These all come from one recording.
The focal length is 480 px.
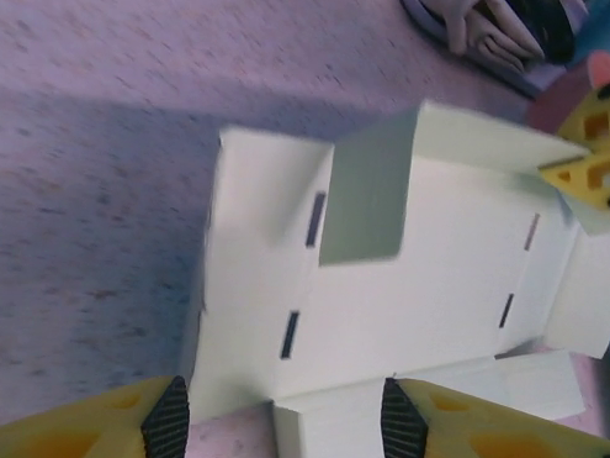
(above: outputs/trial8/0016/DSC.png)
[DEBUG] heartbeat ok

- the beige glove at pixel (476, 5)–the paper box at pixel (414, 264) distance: 23.3 centimetres
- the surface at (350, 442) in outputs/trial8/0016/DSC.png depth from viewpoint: 19.4 centimetres
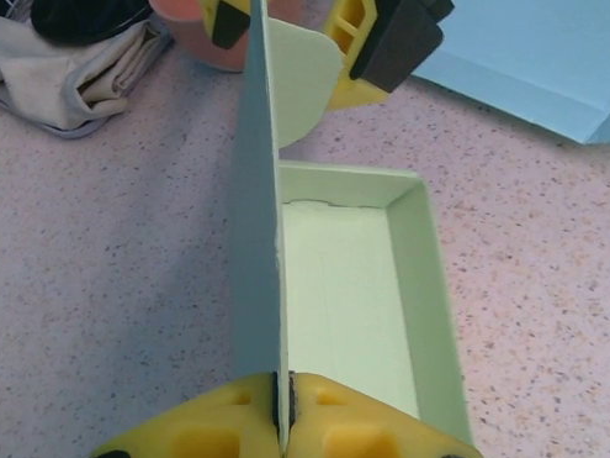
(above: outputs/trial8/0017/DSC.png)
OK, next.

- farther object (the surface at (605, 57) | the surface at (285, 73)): the surface at (605, 57)
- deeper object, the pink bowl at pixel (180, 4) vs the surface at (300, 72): the pink bowl at pixel (180, 4)
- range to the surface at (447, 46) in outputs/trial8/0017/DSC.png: 36.3 centimetres
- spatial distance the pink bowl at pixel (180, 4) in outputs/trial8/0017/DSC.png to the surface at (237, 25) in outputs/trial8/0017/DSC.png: 17.5 centimetres
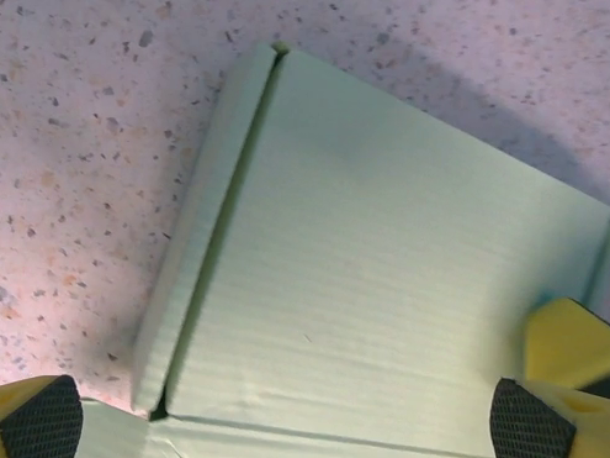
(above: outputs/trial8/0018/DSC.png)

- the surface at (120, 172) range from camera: 14.8 centimetres
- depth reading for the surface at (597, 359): 14.1 centimetres
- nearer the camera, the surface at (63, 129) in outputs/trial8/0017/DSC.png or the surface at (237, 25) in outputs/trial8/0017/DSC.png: the surface at (237, 25) in outputs/trial8/0017/DSC.png
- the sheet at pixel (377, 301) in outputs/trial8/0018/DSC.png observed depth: 14.6 centimetres
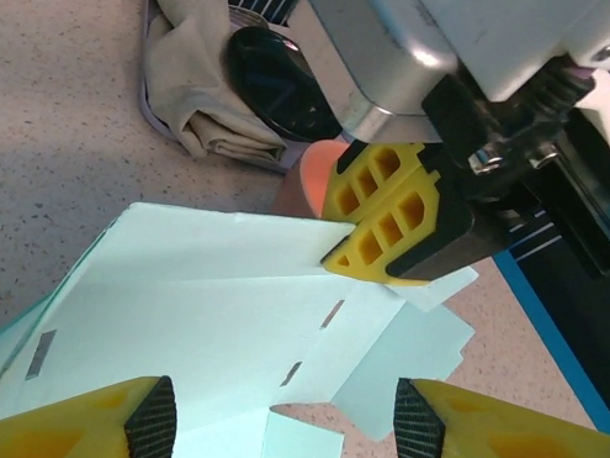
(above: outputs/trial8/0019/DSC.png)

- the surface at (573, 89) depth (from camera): 8.7 centimetres
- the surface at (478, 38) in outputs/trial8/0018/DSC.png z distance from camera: 19.5 centimetres
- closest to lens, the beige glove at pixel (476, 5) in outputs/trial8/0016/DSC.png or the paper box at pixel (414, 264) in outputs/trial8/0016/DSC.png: the paper box
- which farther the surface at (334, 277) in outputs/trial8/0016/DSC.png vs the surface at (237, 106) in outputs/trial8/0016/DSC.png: the surface at (237, 106) in outputs/trial8/0016/DSC.png
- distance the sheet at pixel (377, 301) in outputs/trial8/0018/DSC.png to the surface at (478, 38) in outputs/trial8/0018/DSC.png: 11.9 centimetres
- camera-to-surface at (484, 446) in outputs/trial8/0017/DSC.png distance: 24.8 centimetres
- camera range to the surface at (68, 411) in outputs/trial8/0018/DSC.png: 8.8 centimetres
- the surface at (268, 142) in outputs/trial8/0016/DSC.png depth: 14.6 centimetres
